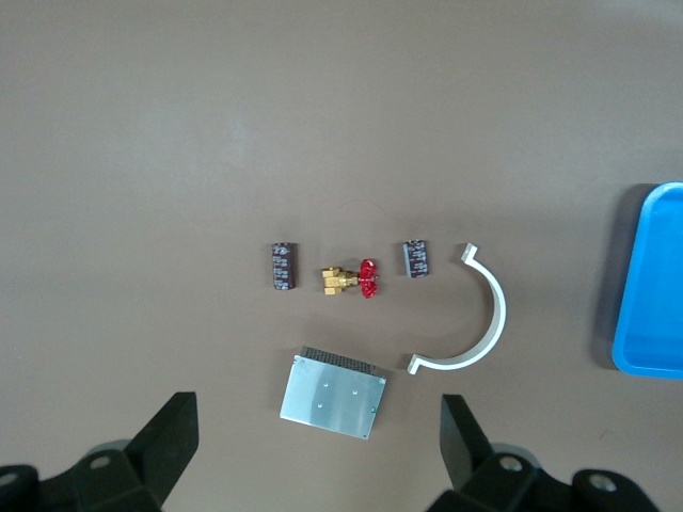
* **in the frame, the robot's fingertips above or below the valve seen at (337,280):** Below
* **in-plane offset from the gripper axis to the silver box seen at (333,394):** Left by 0.006 m and down by 0.159 m
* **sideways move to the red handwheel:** Right by 0.041 m
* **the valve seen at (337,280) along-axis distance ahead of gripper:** 0.394 m
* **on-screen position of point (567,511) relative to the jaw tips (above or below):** Below
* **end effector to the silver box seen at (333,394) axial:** 0.399 m
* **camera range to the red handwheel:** 0.542 m
